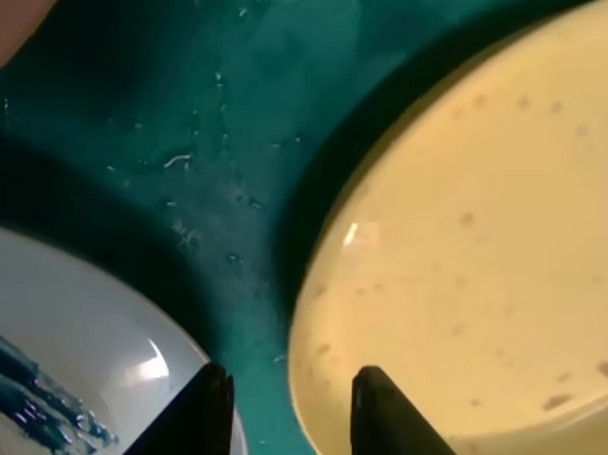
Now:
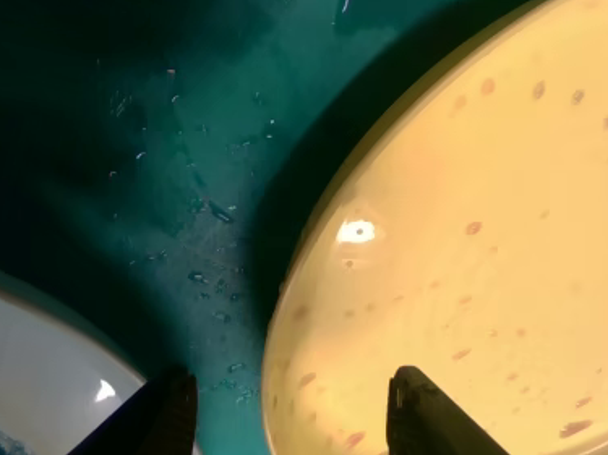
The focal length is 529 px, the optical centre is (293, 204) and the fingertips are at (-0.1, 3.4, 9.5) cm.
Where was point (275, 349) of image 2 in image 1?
[299, 323]
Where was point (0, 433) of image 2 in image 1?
[63, 390]
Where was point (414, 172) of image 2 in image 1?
[418, 171]
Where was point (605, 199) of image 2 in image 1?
[578, 197]
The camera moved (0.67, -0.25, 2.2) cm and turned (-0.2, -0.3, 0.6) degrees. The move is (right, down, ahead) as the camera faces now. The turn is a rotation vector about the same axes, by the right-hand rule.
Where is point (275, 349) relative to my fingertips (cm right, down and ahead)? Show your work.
Match in image 1: (299, 323)
Lens distortion: small
Without the rotation = (299, 323) rotated by (0.2, 0.3, -0.6) degrees = (303, 321)
Shift in x = 303 - 275 = 28 px
Pixels from centre = 303 - 293 = 10 px
Depth = (focal length * move right - pixels from centre * move ahead) / shift = (529 * 0.67 - 10 * 2.2) / 28 = (354.43 - 22) / 28 = 332.43 / 28 = 11.9 cm
Right of the camera = (x - centre x) * depth / focal length = (275 - 293) * 11.9 / 529 = -0.4 cm
Down from the camera = (y - centre y) * depth / focal length = (349 - 204) * 11.9 / 529 = 3.3 cm
From the fingertips = (right, down, depth) - fingertips = (-0.4, 3.3, 11.9) - (-0.1, 3.4, 9.5) = (-0.3, -0.1, 2.4) cm
Would the fingertips close on that exact spot? no
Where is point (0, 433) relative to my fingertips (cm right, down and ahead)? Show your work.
Match in image 1: (63, 390)
Lens distortion: small
Without the rotation = (63, 390) rotated by (0.2, 0.3, -0.6) degrees = (69, 390)
Shift in x = 69 - 0 = 69 px
Pixels from centre = 69 - 293 = -224 px
Depth = (focal length * move right - pixels from centre * move ahead) / shift = (529 * 0.67 - (-224) * 2.2) / 69 = (354.43 - (-492.8)) / 69 = 847.23 / 69 = 12.3 cm
Right of the camera = (x - centre x) * depth / focal length = (0 - 293) * 12.3 / 529 = -6.8 cm
Down from the camera = (y - centre y) * depth / focal length = (433 - 204) * 12.3 / 529 = 5.3 cm
From the fingertips = (right, down, depth) - fingertips = (-6.8, 5.3, 12.3) - (-0.1, 3.4, 9.5) = (-6.7, 1.9, 2.8) cm
Would the fingertips close on that exact spot? no
